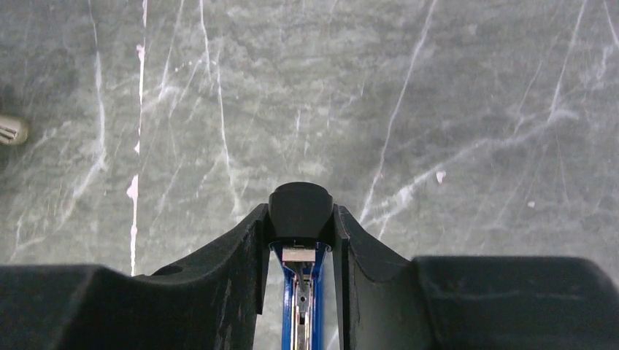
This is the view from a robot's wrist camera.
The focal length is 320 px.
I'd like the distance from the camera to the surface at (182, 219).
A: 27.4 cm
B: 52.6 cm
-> A
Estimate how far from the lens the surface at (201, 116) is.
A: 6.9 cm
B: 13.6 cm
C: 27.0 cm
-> C
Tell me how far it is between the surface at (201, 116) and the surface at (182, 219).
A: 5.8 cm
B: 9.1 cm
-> B
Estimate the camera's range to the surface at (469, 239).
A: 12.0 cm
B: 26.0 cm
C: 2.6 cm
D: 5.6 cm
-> B
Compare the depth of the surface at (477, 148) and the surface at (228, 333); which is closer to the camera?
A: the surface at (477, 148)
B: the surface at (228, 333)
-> B
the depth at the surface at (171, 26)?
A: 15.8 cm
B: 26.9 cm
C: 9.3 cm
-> B
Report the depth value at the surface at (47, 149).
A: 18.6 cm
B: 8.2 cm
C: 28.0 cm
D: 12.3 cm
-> C
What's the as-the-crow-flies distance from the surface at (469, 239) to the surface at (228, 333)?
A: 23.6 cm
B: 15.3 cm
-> A
